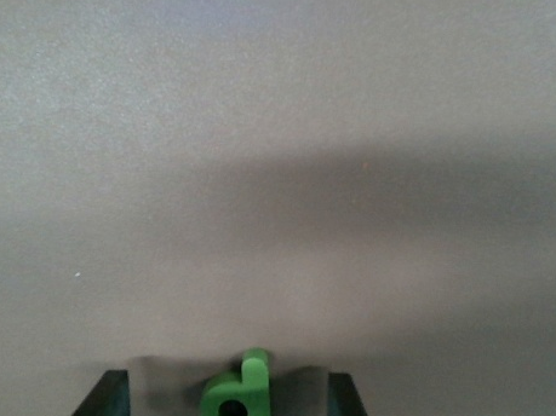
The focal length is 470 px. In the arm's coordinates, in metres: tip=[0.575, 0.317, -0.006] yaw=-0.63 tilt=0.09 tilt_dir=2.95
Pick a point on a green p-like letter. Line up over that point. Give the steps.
Green p-like letter: pixel (236, 399)
Going straight down, the gripper lands at: (231, 393)
Error right in the image ~ 0.003 m
Error up in the image ~ 0.002 m
Image right, in the arm's axes = (cos(yaw), sin(yaw)) = (cos(-0.63), sin(-0.63)) = (0.808, -0.589)
Image up, in the arm's axes = (-sin(yaw), cos(yaw)) = (0.589, 0.808)
Move = error right * image right + error up * image up = 0.003 * (0.808, -0.589) + 0.002 * (0.589, 0.808) = (0.004, 0.000) m
Target = tip + move = (0.575, 0.317) + (0.004, 0.000) = (0.579, 0.317) m
Length of the move = sqrt(0.004**2 + 0.000**2) = 0.004 m
Lined up to begin with (within 0.02 m)? 0.004 < 0.02, so yes
